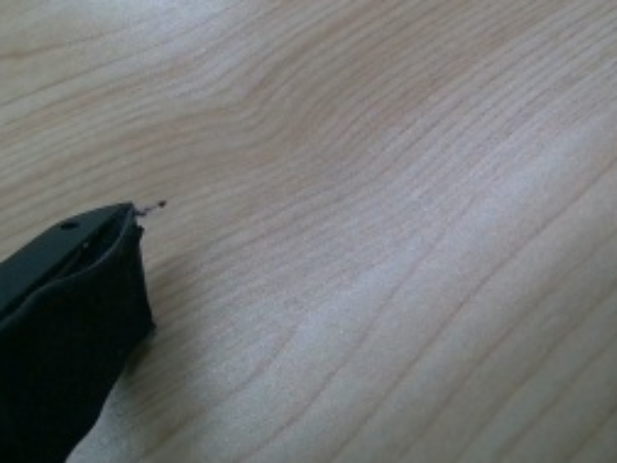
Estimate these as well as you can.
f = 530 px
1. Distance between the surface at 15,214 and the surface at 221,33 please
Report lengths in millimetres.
59 millimetres
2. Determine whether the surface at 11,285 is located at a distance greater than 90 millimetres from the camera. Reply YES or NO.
NO
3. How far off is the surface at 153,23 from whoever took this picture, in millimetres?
127 millimetres
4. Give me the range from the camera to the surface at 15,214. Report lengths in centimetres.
10.9 centimetres
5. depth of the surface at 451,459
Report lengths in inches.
3.3 inches
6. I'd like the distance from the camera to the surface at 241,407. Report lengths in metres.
0.091 metres
